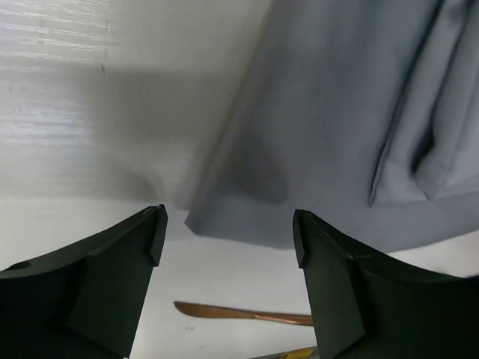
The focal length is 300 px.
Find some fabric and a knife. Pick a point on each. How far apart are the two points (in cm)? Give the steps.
Fabric: pixel (316, 117), depth: about 14.0 cm
Knife: pixel (193, 310), depth: about 22.8 cm
Gap across the image: about 14.9 cm
Depth gap = 22.8 - 14.0 = 8.8 cm
Distance = sqrt(gap across the image^2 + depth gap^2) = sqrt(14.9^2 + 8.8^2) = 17.3 cm
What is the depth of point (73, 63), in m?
0.11
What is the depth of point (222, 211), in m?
0.15
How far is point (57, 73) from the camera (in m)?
0.11
